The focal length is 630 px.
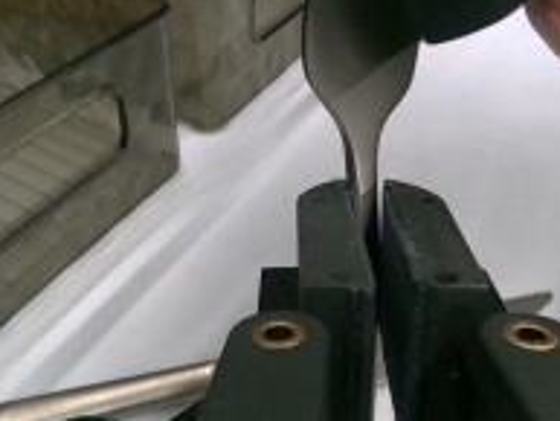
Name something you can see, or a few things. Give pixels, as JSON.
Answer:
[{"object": "metal fork", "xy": [355, 50]}]

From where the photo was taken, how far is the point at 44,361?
21.0 centimetres

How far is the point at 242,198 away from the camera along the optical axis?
268 mm

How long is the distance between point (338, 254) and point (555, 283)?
0.18 m

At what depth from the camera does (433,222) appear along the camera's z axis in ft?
0.30

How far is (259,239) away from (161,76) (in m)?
0.07

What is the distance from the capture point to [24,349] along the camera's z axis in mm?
212

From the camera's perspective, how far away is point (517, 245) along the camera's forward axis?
0.25m

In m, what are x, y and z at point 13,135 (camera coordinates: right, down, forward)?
(-0.078, -0.022, 0.188)

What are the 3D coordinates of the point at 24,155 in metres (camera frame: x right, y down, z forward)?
(-0.112, -0.024, 0.281)

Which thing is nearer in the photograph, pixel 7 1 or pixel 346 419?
pixel 346 419

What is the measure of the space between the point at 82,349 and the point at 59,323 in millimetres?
14

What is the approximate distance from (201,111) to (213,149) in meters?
0.02

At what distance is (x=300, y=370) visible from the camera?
6.5 cm

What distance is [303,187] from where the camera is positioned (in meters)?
0.27

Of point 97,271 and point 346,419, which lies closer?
point 346,419

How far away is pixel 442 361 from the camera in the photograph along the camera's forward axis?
7.7 cm

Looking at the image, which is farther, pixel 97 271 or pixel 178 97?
pixel 178 97
